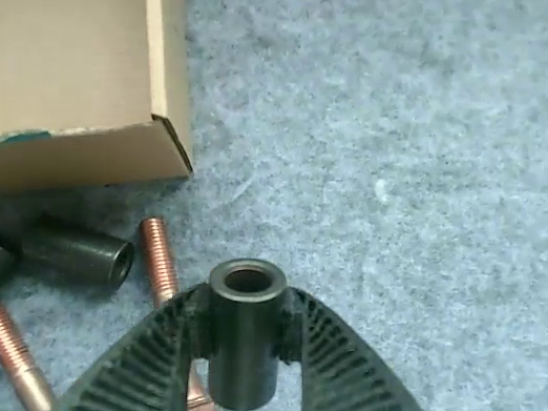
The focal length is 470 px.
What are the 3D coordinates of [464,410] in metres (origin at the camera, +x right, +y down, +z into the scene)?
(0.066, 0.071, 0.166)

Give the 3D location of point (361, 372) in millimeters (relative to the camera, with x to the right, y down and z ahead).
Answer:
(17, 33, 93)

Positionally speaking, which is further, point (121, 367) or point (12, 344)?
point (12, 344)

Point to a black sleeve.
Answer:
(246, 361)

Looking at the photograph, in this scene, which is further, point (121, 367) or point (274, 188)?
point (274, 188)

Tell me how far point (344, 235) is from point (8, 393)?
5.23 inches

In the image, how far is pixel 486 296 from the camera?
0.572ft

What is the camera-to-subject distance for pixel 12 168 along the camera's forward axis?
153 mm

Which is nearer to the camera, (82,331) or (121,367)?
(121,367)

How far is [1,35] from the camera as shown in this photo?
19.8cm

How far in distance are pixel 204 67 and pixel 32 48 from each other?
0.235ft

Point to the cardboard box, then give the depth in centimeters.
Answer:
[50,62], 19.5 centimeters

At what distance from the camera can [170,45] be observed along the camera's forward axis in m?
0.155

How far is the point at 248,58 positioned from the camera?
0.197 metres

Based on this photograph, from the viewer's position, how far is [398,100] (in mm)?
192

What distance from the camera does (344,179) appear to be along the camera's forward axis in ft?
0.606

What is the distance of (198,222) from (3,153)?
0.226 feet

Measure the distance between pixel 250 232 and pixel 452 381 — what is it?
90mm

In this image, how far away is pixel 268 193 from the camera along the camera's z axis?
0.183 metres
